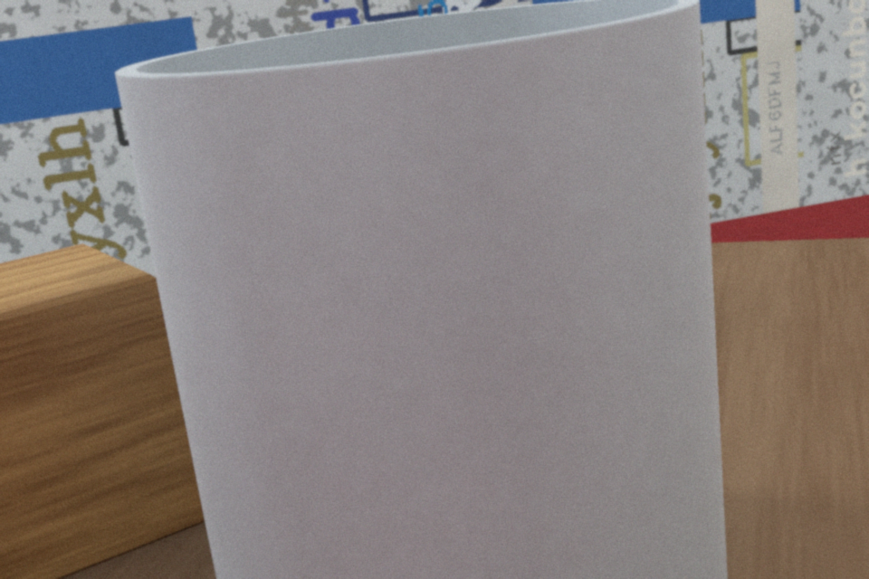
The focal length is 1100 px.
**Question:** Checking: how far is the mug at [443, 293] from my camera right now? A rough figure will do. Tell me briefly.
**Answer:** From the viewpoint of this photo, the mug at [443, 293] is 14 cm away.

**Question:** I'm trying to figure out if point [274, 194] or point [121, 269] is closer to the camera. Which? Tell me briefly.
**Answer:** Looking at point [274, 194] and point [121, 269], the camera sits closer to point [274, 194].

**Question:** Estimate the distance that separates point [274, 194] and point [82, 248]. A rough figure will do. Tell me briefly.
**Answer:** Taking depth into account, point [274, 194] and point [82, 248] are 13 cm apart.

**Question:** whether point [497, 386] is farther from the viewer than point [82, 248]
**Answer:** no

